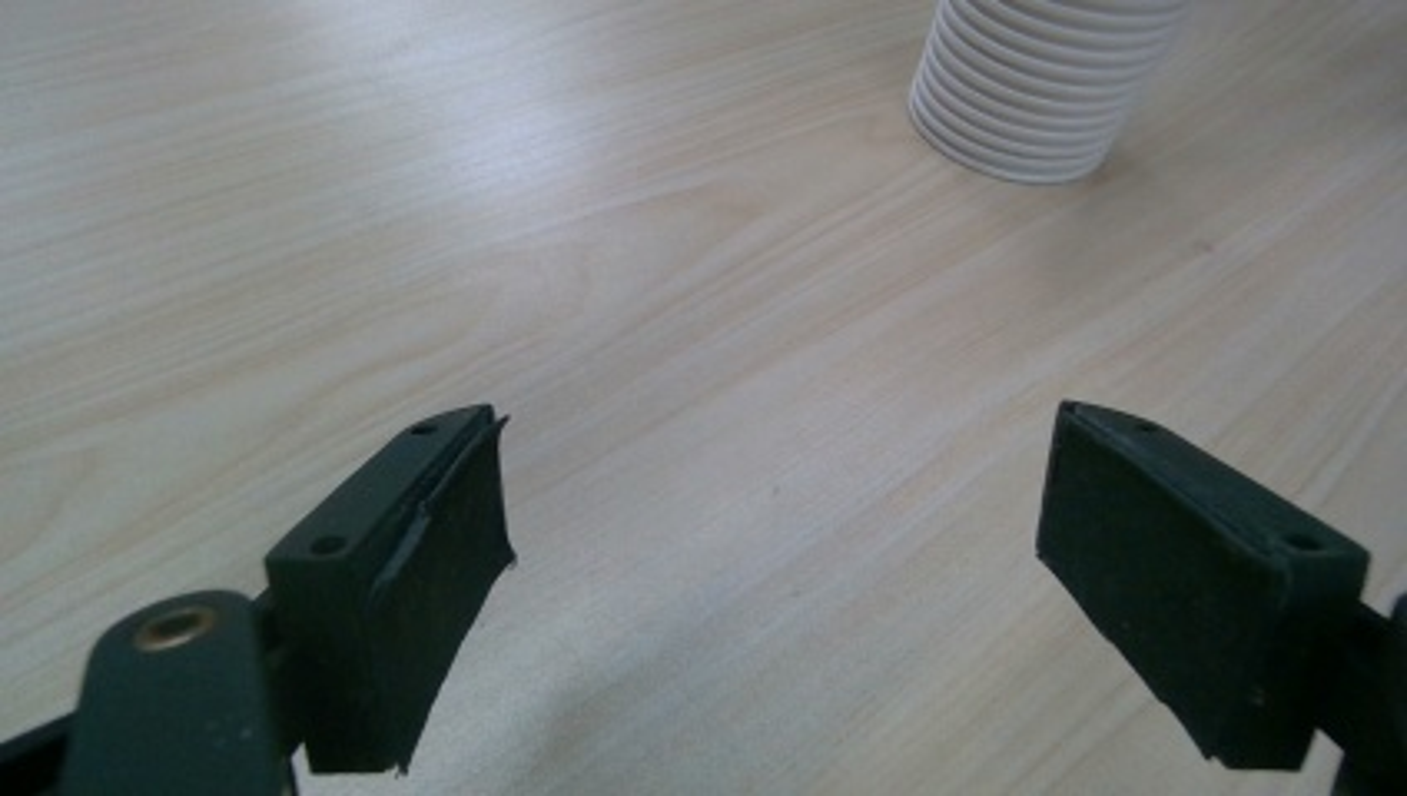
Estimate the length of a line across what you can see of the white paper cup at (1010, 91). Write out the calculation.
Real span ≈ 7.0 cm
Opposite edges: (910, 91), (1136, 91)
Apparent span = 1136 - 910 = 226 px
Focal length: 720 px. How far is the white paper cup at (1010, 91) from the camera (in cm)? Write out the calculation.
Distance from the camera = focal length * real span / apparent span = 720 * 7.0 / 226 = 22.3 cm
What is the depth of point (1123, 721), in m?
0.144
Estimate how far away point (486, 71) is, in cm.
26.0
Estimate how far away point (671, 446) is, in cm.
17.3
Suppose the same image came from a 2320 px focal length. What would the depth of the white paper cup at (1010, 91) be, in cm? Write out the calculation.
Distance from the camera = focal length * real span / apparent span = 2320 * 7.0 / 226 = 71.9 cm
